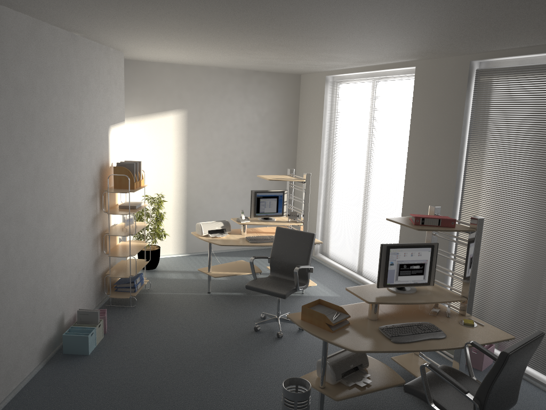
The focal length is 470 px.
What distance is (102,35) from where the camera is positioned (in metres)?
4.63

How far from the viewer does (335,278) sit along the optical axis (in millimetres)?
6885

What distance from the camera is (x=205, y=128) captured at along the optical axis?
7.46 metres

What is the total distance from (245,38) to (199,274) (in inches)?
142

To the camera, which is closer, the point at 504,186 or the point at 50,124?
the point at 50,124

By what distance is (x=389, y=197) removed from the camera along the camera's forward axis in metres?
6.33

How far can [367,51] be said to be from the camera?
4.92 meters

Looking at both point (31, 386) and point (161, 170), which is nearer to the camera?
point (31, 386)

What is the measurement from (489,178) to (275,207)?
2.73 m

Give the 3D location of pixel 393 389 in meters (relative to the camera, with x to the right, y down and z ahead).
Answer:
(1.05, 1.61, 4.11)

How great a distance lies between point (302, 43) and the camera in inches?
180

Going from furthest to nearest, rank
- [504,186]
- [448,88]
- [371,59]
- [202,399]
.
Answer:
1. [371,59]
2. [448,88]
3. [504,186]
4. [202,399]

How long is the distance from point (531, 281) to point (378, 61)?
117 inches

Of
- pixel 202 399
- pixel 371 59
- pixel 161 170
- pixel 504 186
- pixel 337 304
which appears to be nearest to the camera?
pixel 202 399

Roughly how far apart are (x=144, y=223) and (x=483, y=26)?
4333mm

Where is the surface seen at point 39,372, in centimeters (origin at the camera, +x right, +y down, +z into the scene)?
(-204, 147, 413)

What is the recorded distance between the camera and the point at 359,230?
6.78m

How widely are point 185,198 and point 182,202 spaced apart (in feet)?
0.26

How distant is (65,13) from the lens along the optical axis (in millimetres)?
3617

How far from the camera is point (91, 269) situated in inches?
209

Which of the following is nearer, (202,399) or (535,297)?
(202,399)

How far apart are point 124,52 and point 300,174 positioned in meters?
3.52

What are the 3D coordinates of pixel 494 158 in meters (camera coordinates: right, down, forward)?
(2.19, -0.46, 4.68)
